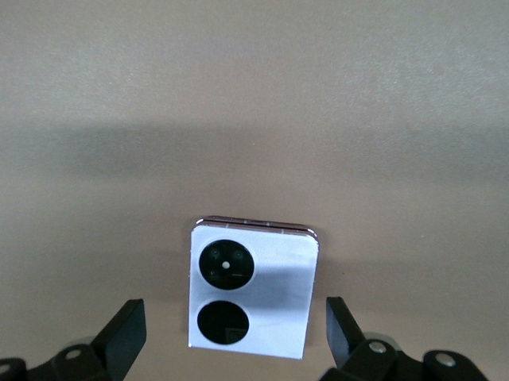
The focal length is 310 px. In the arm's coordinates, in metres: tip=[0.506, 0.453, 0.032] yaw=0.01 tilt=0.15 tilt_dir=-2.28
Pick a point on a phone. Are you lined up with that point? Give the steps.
Phone: pixel (252, 290)
Where the gripper would land: (239, 290)
Error right in the picture: about 0.007 m
Error up in the picture: about 0.000 m
Picture right, in the arm's axes = (cos(yaw), sin(yaw)) = (cos(0.01), sin(0.01)) = (1.000, 0.010)
Picture up, in the arm's axes = (-sin(yaw), cos(yaw)) = (-0.010, 1.000)
Move = error right * picture right + error up * picture up = 0.007 * (1.000, 0.010) + 0.000 * (-0.010, 1.000) = (0.007, 0.000) m
Goal = tip + move = (0.506, 0.453) + (0.007, 0.000) = (0.513, 0.453) m
Length of the move = sqrt(0.007^2 + 0.000^2) = 0.007 m
Lined up (within 0.02 m)? 0.007 < 0.02, so yes
